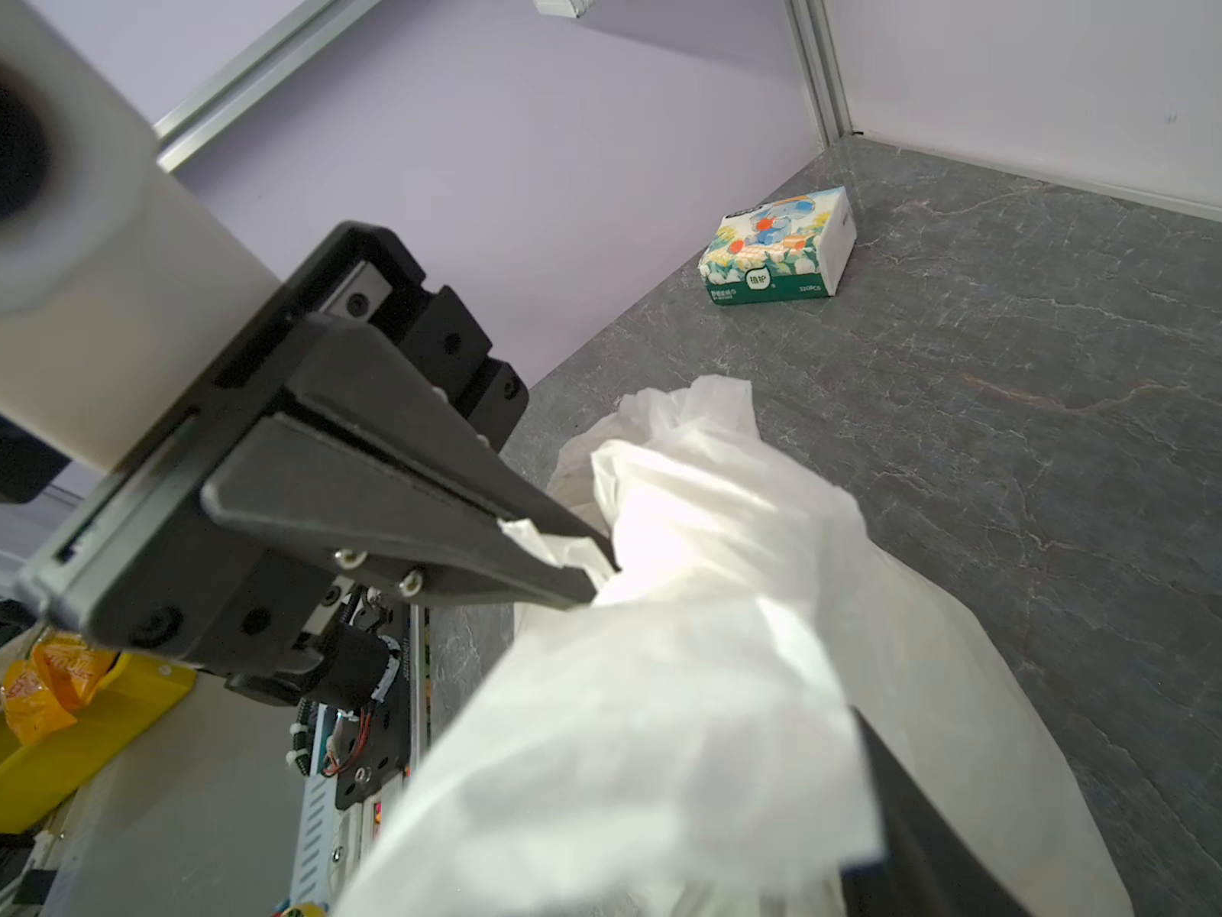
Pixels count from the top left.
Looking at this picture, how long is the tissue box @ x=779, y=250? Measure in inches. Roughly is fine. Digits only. 6
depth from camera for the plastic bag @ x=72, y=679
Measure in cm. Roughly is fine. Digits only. 58
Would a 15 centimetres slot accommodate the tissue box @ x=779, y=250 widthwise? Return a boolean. true
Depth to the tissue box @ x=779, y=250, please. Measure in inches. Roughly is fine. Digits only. 20
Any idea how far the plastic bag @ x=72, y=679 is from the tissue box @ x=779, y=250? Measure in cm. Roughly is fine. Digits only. 89
